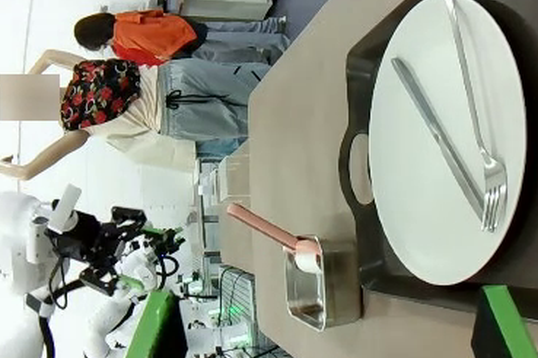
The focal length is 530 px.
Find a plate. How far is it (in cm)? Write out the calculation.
Location: (430, 224)
Edges: (448, 18), (448, 284)
Apparent span = 284 − 18 = 266 px
Physical span ≈ 23.1 cm
Depth = focal length × physical span / apparent span = 530 × 23.1 / 266 = 46.0 cm
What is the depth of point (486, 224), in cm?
40.3
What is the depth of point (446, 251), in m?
0.452
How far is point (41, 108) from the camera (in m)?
1.750
